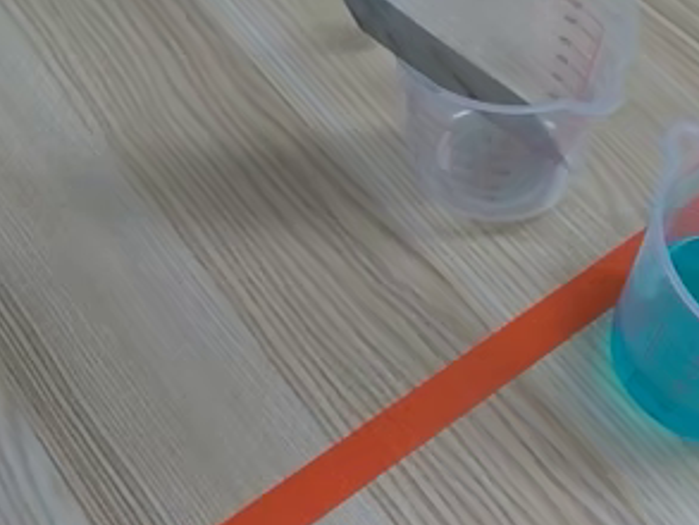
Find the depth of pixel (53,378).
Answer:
0.381 meters, roughly.
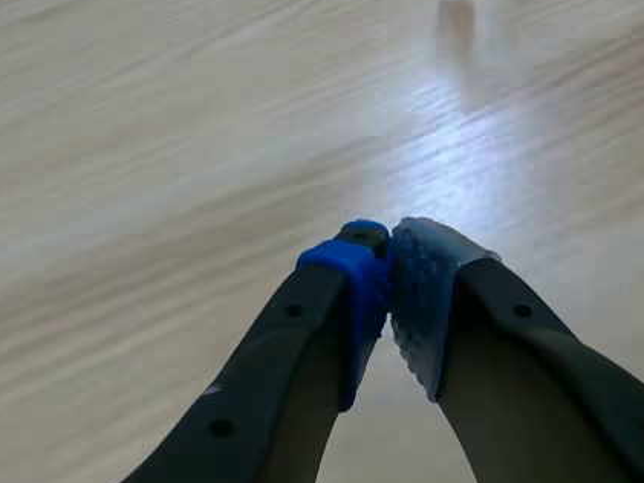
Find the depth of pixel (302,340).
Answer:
0.086 meters, roughly.
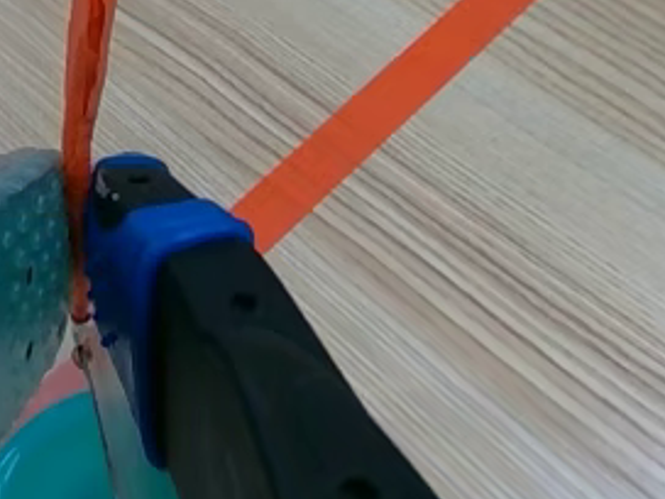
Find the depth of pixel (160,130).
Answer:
0.332 meters, roughly.
